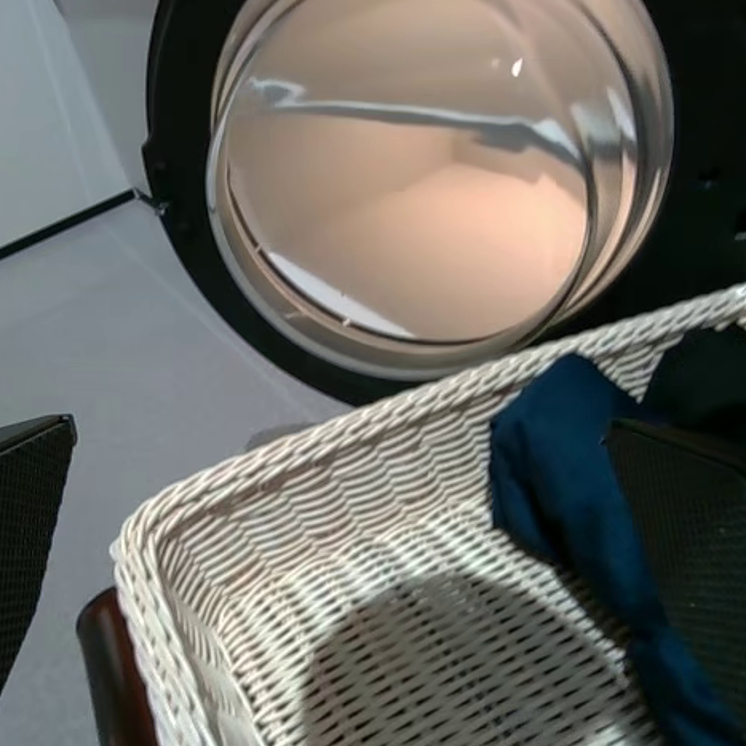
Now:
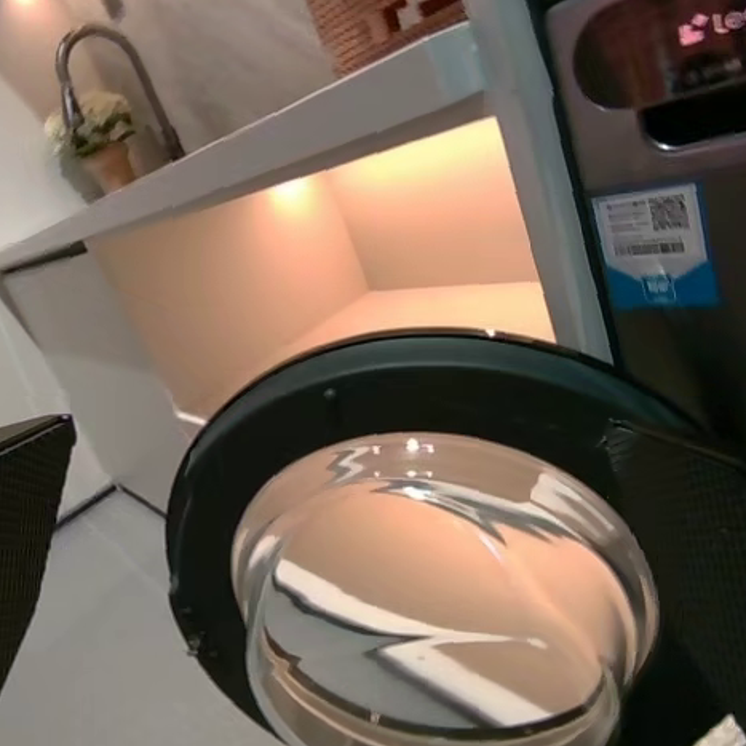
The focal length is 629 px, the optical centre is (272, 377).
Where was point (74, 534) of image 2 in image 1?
[87, 232]
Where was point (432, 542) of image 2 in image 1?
[432, 38]
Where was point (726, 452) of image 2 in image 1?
on the gripper
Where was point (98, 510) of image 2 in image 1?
[114, 214]
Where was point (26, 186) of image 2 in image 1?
out of view
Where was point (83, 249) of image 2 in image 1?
out of view
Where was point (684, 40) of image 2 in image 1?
out of view
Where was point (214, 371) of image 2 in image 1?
hidden
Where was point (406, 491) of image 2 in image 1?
out of view
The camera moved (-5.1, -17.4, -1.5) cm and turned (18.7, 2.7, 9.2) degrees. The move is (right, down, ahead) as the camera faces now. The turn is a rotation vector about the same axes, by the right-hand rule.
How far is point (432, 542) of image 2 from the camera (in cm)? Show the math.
Same point in image 1: (432, 38)
Lens distortion: small
Corrected for the turn = (432, 38) rotated by (-18.7, -2.7, -9.2) degrees = (351, 256)
Parallax in y = 256 - 542 = -286 px
Pixels from centre = 256 - 377 = -121 px
Depth = (focal length * move down - pixels from centre * move ahead) / parallax = (629 * (-17.4) - (-121) * (-1.5)) / (-286) = (-10944.6 - 181.5) / (-286) = -11126.1 / (-286) = 38.9 cm
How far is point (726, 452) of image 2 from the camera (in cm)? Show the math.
Same point in image 1: it moves with the camera, so can't triangulate
Depth by eye ~ 8.0 cm
